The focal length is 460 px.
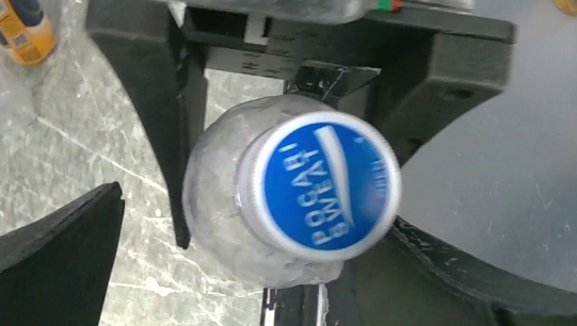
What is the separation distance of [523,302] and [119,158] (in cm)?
52.4

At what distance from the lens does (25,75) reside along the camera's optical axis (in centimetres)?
52.5

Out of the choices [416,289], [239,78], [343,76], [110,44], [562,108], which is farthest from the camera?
[562,108]

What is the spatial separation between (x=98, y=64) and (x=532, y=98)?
627mm

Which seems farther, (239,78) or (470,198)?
(470,198)

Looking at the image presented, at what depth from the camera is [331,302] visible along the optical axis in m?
0.558

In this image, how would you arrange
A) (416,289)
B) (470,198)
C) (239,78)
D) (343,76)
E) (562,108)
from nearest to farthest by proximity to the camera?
(416,289) → (343,76) → (239,78) → (470,198) → (562,108)

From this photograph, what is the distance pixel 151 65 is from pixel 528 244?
65.9cm

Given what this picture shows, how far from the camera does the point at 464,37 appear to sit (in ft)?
0.382

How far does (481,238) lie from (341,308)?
0.722 feet

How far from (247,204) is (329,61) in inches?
3.13

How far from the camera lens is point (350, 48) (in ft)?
0.455

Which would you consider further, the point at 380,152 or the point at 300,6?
the point at 380,152

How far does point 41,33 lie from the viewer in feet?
1.600

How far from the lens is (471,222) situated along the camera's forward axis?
0.638 metres

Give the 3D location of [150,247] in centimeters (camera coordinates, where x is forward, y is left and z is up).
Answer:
(52.1, 15.8, -9.7)

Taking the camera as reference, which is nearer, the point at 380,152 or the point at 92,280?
the point at 380,152

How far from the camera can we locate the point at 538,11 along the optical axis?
76.4 cm

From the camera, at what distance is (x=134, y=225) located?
521 millimetres

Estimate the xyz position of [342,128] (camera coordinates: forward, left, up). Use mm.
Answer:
(90, -10, 7)

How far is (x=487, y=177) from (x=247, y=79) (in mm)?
359

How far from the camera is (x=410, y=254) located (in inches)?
3.65

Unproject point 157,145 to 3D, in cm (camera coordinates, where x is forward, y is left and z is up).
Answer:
(15.8, 4.6, 0.6)
